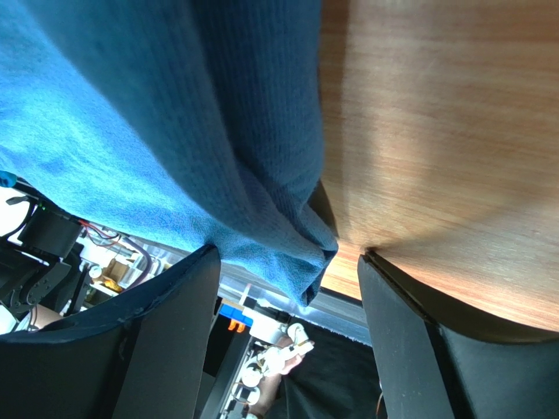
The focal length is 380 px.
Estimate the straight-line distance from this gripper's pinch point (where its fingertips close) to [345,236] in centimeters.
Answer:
2.3

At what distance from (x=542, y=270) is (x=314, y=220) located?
62 mm

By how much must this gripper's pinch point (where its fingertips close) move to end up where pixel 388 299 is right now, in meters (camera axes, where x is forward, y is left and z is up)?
(-0.042, -0.027, -0.009)

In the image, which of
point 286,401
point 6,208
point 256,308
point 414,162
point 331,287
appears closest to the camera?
point 414,162

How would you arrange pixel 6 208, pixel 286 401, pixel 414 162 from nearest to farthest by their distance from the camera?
pixel 414 162, pixel 6 208, pixel 286 401

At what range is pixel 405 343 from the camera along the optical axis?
0.299ft

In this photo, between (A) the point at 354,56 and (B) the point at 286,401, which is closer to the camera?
(A) the point at 354,56

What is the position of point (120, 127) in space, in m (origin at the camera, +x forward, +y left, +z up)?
(0.090, 0.038, 0.019)

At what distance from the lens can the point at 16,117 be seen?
0.114m

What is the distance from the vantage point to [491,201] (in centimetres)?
7.4

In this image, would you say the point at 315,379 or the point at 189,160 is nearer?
the point at 189,160

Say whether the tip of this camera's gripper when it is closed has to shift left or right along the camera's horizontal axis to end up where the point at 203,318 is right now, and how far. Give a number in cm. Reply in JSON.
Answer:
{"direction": "left", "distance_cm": 3.0}

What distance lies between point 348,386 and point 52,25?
1.089 meters

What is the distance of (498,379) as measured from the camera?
2.05 inches

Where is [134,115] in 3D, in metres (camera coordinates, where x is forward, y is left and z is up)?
(0.063, 0.024, 0.016)

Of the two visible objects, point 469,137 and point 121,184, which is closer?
point 469,137

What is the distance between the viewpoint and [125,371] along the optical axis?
0.069 metres

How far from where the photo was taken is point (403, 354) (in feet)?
0.303

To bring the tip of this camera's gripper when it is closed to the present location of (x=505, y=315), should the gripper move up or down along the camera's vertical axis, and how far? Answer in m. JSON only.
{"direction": "down", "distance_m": 0.027}

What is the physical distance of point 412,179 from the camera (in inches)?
3.11

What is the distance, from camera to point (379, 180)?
86 millimetres

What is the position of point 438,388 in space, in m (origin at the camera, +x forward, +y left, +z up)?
(0.070, -0.030, -0.034)

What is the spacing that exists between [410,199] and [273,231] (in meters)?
0.035

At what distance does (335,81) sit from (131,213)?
116 mm

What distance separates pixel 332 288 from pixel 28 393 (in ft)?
0.788

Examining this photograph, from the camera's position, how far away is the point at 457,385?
0.062 m
